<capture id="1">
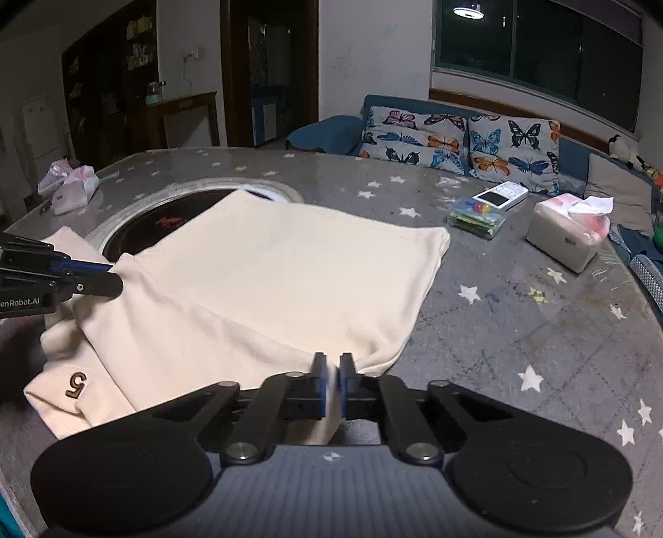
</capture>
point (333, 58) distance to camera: 5.6 ft
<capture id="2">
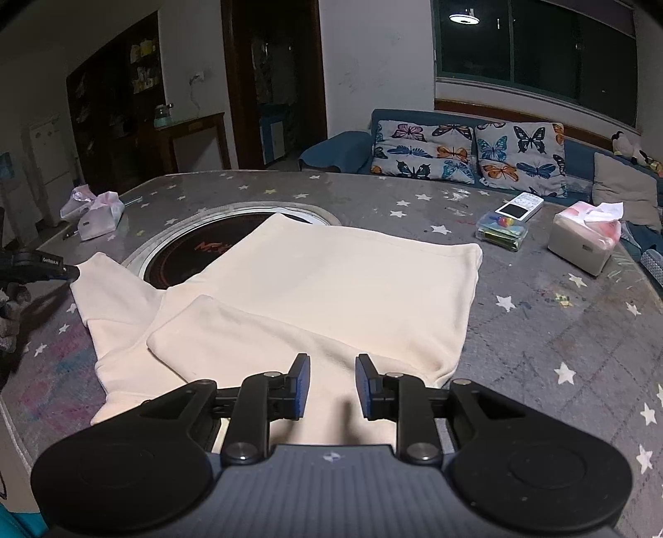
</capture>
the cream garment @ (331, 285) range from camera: 1.0 ft
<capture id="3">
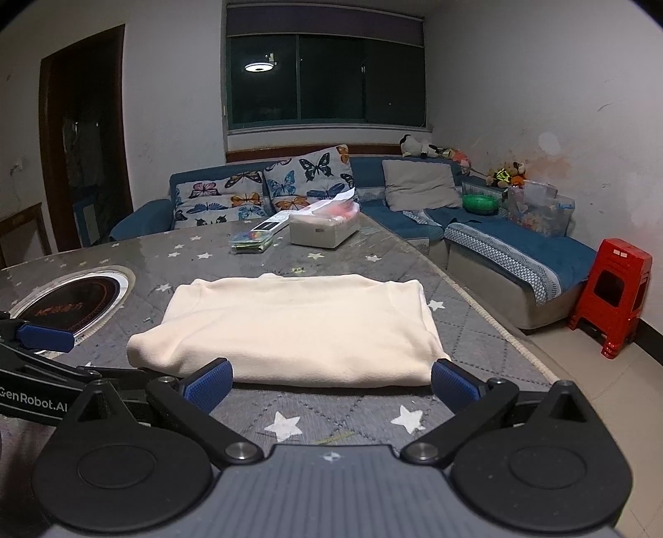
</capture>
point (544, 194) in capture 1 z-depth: 4.7 ft
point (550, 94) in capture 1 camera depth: 5.7 ft
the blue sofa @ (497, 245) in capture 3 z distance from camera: 4.5 ft
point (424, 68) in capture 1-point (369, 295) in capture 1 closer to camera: point (369, 295) in capture 1
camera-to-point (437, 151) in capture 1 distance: 5.1 ft
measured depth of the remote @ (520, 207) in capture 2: 1.4 ft
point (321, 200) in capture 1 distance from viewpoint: 1.3 ft
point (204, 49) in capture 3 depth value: 5.2 ft
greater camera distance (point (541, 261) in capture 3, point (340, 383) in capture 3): point (541, 261) in capture 3
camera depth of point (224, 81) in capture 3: 6.3 ft
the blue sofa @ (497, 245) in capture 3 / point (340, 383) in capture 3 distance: 4.8 ft
